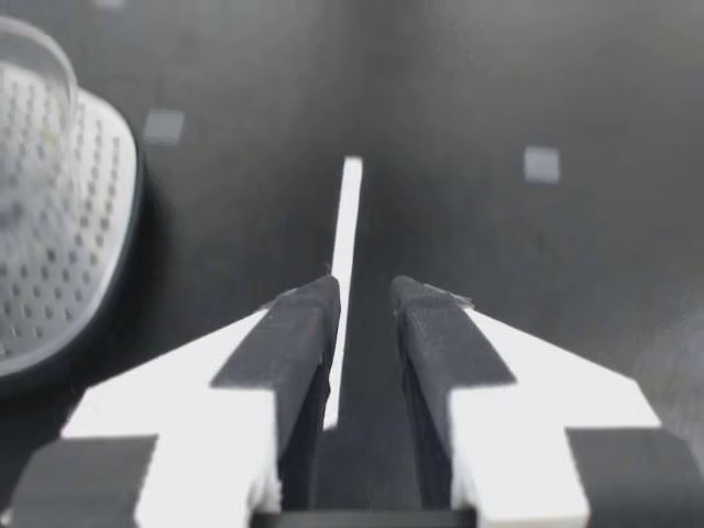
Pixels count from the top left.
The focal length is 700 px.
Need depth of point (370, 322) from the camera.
345 millimeters

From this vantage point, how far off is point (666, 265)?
369 millimeters

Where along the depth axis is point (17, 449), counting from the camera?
307 millimeters

